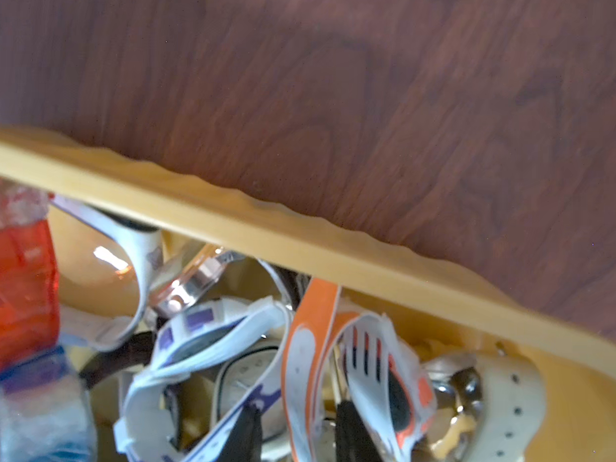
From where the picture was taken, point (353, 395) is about 89 millimetres away.
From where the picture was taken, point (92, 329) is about 131 millimetres away.
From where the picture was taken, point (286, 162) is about 120 millimetres away.
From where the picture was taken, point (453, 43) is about 108 millimetres away.
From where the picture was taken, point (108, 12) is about 107 millimetres away.
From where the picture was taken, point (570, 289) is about 132 millimetres away.
